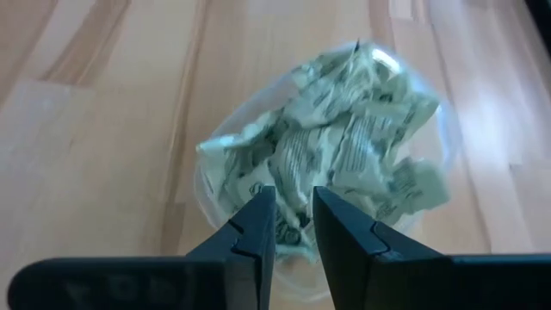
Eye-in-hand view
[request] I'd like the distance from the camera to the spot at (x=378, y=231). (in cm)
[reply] 7.1
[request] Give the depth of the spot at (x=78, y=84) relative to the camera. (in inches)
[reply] 6.8
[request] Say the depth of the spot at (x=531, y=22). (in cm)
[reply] 31.1
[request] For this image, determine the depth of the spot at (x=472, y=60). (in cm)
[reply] 26.3
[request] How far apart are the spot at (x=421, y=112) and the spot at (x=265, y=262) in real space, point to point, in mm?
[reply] 118
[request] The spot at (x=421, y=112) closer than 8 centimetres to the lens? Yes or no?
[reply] no
